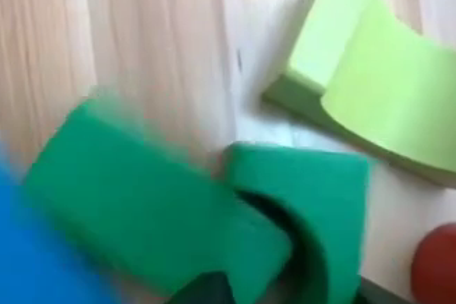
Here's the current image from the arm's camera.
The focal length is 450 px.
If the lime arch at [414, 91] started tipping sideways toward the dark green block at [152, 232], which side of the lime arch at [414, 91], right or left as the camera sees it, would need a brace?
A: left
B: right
A
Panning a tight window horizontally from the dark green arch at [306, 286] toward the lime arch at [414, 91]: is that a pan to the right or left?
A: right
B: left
A
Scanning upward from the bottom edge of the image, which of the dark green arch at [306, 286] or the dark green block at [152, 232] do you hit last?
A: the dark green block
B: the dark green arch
A
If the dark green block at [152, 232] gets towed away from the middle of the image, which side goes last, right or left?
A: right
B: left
A
